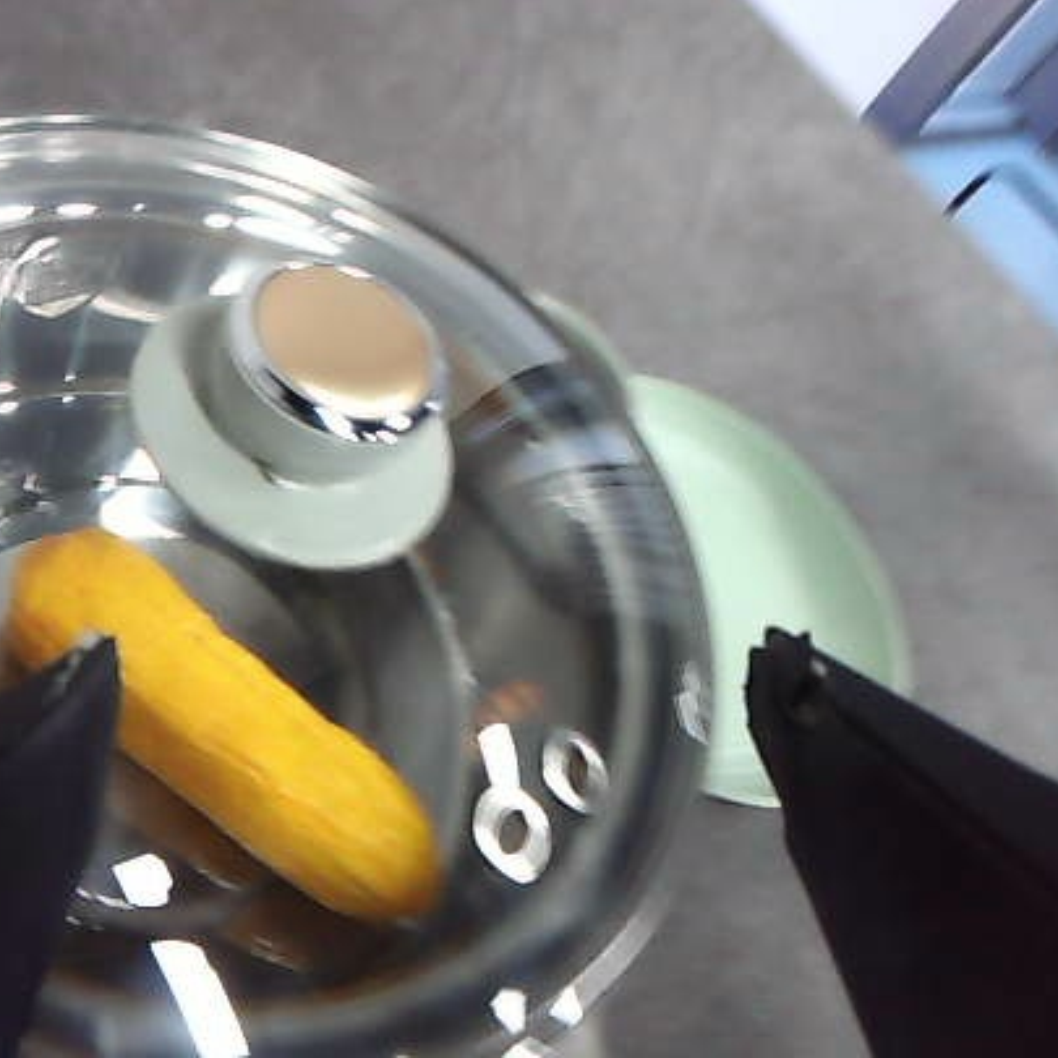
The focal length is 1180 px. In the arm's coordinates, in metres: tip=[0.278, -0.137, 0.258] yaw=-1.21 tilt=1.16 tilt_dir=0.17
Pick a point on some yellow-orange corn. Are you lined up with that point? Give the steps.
Yellow-orange corn: pixel (223, 719)
Going straight down, the gripper lands at: (181, 996)
Error right in the picture ≈ 0.009 m
Error up in the picture ≈ 0.077 m
Picture right, in the arm's axes = (cos(yaw), sin(yaw)) = (cos(-1.21), sin(-1.21)) = (0.353, -0.936)
Picture up, in the arm's axes = (-sin(yaw), cos(yaw)) = (0.936, 0.353)
Move = error right · picture right + error up · picture up = 0.009 · (0.353, -0.936) + 0.077 · (0.936, 0.353) = (0.075, 0.019) m
Target = tip + move = (0.278, -0.137) + (0.075, 0.019) = (0.353, -0.118) m
Distance to move = √(0.075² + 0.019²) = 0.077 m
Lined up (within 0.02 m)? 0.077 ≥ 0.02, so no
